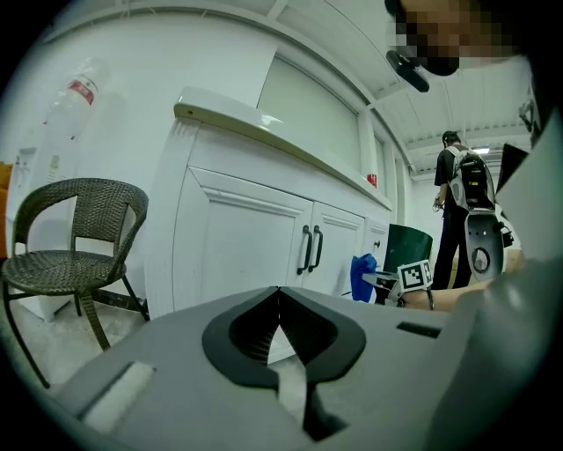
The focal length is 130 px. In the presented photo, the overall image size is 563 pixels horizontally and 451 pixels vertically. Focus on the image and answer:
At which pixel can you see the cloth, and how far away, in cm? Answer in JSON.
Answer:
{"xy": [360, 271], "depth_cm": 35.9}

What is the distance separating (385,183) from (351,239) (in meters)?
2.631

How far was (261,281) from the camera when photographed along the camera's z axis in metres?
0.274

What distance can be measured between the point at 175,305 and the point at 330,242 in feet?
1.335

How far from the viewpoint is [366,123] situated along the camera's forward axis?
1.573m

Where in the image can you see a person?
(446, 231)

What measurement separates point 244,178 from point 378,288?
448 millimetres

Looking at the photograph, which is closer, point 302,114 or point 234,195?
point 234,195

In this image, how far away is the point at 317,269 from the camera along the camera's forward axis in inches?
14.03

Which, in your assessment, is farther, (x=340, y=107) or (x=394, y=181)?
(x=394, y=181)

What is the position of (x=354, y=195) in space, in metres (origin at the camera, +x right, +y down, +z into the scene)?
(0.268, -0.097, 0.439)

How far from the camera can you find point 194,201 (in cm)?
20.1

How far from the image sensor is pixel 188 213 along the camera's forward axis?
197 millimetres

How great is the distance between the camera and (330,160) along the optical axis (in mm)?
328

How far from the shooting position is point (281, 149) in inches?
10.94

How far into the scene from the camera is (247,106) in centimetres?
20.2

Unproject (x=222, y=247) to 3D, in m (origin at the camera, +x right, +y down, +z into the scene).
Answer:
(-0.106, 0.045, 0.231)

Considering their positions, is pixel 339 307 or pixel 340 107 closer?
pixel 339 307

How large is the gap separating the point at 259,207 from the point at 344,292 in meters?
0.448
